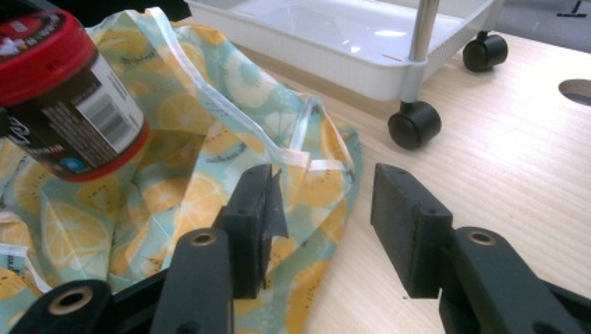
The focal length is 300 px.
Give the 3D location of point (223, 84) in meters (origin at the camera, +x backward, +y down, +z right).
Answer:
(-0.219, -0.060, -0.052)

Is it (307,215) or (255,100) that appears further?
(255,100)

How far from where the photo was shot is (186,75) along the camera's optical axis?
0.580ft

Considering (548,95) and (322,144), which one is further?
(548,95)

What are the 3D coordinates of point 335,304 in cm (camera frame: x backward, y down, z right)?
(-18.2, 8.3, 2.4)

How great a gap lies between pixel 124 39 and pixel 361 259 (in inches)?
9.40

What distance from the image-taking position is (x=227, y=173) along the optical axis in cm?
18.7

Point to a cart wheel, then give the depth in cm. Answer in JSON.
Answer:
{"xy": [414, 124], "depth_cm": 24.2}

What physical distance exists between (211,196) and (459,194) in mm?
180

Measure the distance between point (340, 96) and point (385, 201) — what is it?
0.826 ft

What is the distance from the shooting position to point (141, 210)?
0.21 m

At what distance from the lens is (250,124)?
0.538ft

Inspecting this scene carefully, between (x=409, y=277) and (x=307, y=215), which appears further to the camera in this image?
(x=307, y=215)

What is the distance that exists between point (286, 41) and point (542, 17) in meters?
2.32

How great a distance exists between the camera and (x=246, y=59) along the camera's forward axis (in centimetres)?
21.4

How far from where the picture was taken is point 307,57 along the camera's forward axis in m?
0.28

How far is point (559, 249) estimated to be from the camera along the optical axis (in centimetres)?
19.1

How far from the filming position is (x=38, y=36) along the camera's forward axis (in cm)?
13.7
